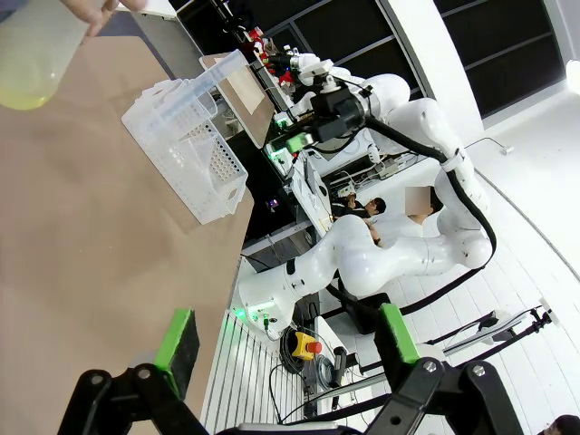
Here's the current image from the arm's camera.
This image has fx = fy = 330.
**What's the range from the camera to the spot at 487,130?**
415.9cm

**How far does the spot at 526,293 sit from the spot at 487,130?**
294.2cm

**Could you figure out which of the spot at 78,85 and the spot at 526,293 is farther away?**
The spot at 526,293

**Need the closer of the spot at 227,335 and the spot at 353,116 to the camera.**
The spot at 353,116

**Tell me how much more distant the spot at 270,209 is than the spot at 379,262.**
203.6cm

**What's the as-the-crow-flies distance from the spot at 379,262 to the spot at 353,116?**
36.3cm

